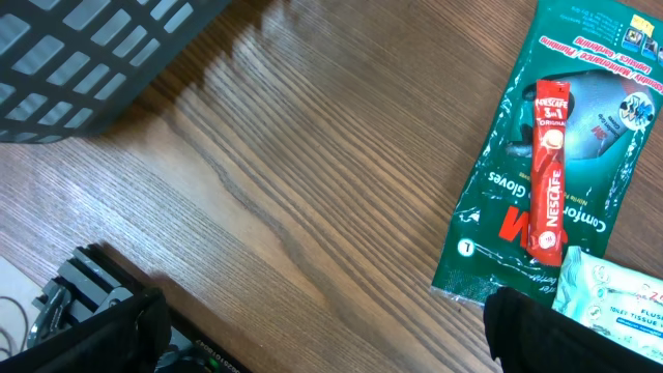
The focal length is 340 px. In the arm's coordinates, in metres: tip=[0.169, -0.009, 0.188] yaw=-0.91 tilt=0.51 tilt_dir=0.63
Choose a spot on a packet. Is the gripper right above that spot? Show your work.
Packet: at (593, 47)
Where the gripper would land: (327, 237)
Offset right in the picture: about 0.227 m
Offset up in the picture: about 0.166 m
Picture right, in the arm's axes = (cos(yaw), sin(yaw)) = (cos(-0.91), sin(-0.91)) = (0.614, -0.790)
Picture up, in the arm's axes = (-sin(yaw), cos(yaw)) = (0.790, 0.614)
Move = offset right * picture right + offset up * picture up = 0.227 * (0.614, -0.790) + 0.166 * (0.790, 0.614) = (0.271, -0.077) m
Goal = tip + move = (0.169, -0.009) + (0.271, -0.077) = (0.440, -0.086) m
Distance to move = sqrt(0.271^2 + (-0.077)^2) = 0.282 m
Lined up (within 0.02 m)? 0.282 >= 0.02, so no
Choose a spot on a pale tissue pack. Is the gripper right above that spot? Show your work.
Pale tissue pack: at (608, 296)
Where the gripper would land: (327, 237)
Offset right in the picture: about 0.224 m
Offset up in the picture: about -0.042 m
Picture right, in the arm's axes = (cos(yaw), sin(yaw)) = (cos(-0.91), sin(-0.91)) = (0.614, -0.790)
Picture up, in the arm's axes = (-sin(yaw), cos(yaw)) = (0.790, 0.614)
Move = offset right * picture right + offset up * picture up = 0.224 * (0.614, -0.790) + (-0.042) * (0.790, 0.614) = (0.104, -0.203) m
Goal = tip + move = (0.169, -0.009) + (0.104, -0.203) = (0.273, -0.212) m
Distance to move = sqrt(0.104^2 + (-0.203)^2) = 0.228 m
Lined up (within 0.02 m)? 0.228 >= 0.02, so no
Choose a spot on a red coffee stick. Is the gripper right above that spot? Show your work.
Red coffee stick: at (551, 104)
Where the gripper would land: (327, 237)
Offset right in the picture: about 0.187 m
Offset up in the picture: about 0.115 m
Picture right, in the arm's axes = (cos(yaw), sin(yaw)) = (cos(-0.91), sin(-0.91)) = (0.614, -0.790)
Picture up, in the arm's axes = (-sin(yaw), cos(yaw)) = (0.790, 0.614)
Move = offset right * picture right + offset up * picture up = 0.187 * (0.614, -0.790) + 0.115 * (0.790, 0.614) = (0.206, -0.077) m
Goal = tip + move = (0.169, -0.009) + (0.206, -0.077) = (0.375, -0.086) m
Distance to move = sqrt(0.206^2 + (-0.077)^2) = 0.220 m
Lined up (within 0.02 m)? 0.220 >= 0.02, so no
